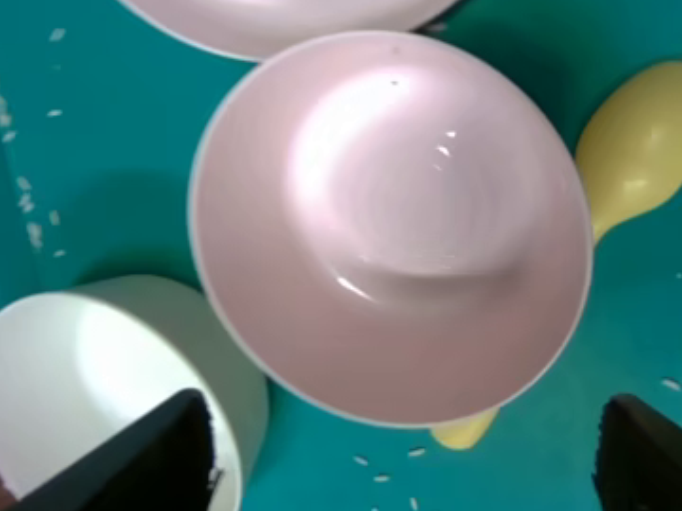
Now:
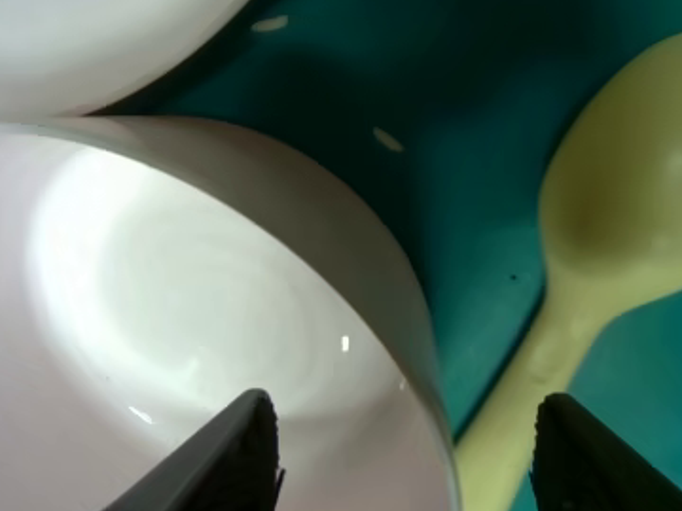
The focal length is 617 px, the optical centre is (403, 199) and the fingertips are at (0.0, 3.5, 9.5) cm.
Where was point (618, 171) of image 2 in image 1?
[623, 135]
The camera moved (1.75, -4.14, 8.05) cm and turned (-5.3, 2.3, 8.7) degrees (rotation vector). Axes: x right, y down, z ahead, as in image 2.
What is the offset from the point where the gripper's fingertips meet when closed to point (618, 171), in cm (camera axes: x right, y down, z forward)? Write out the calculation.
Same point in image 1: (623, 135)
Lens distortion: small
Without the rotation = (623, 135) rotated by (5.3, -2.3, -8.7) degrees = (582, 47)
Parallax in y = 47 - 171 = -124 px
Pixels from centre = 47 - 199 = -152 px
Depth = (focal length * move down - pixels from centre * move ahead) / parallax = (617 * (-4.14) - (-152) * 8.05) / (-124) = (-2554.38 - (-1223.6)) / (-124) = -1330.78 / (-124) = 10.7 cm
Right of the camera = (x - centre x) * depth / focal length = (618 - 403) * 10.7 / 617 = 3.7 cm
Down from the camera = (y - centre y) * depth / focal length = (171 - 199) * 10.7 / 617 = -0.5 cm
From the fingertips = (right, down, depth) - fingertips = (3.7, -0.5, 10.7) - (0.0, 3.5, 9.5) = (3.7, -4.0, 1.2) cm
Is that point where the fingertips would close? no
